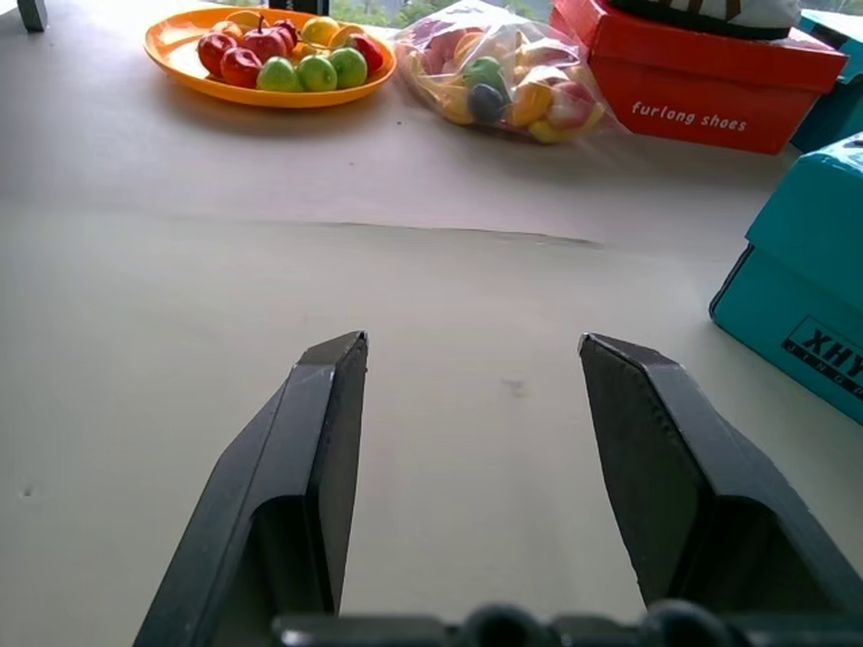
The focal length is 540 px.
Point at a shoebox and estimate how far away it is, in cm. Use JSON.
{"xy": [657, 101], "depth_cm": 42.9}
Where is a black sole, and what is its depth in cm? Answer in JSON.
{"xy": [723, 27], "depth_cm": 40.8}
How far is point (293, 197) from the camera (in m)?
0.297
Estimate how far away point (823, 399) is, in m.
0.238
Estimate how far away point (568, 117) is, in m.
0.374
